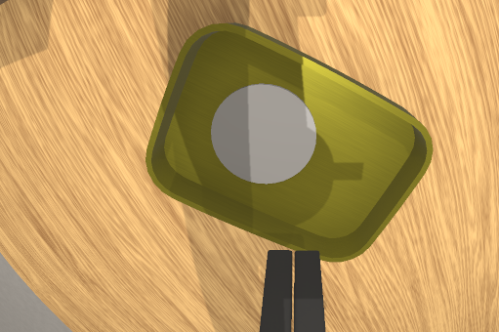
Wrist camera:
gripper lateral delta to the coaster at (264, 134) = 2.5 cm to the left
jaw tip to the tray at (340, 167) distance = 14.7 cm
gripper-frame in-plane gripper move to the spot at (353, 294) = 7.0 cm to the right, then 19.4 cm down
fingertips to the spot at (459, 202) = 23.1 cm
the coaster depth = 26.3 cm
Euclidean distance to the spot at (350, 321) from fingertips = 29.5 cm
